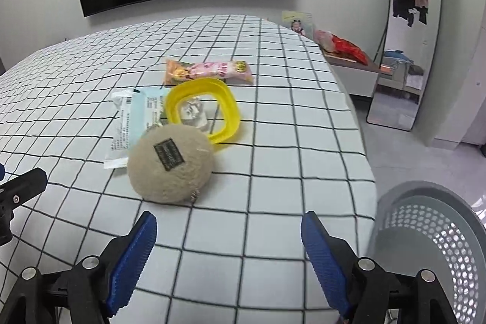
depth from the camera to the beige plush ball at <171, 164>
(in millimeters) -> 168 millimeters
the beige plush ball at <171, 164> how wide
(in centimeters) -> 6.9 centimeters
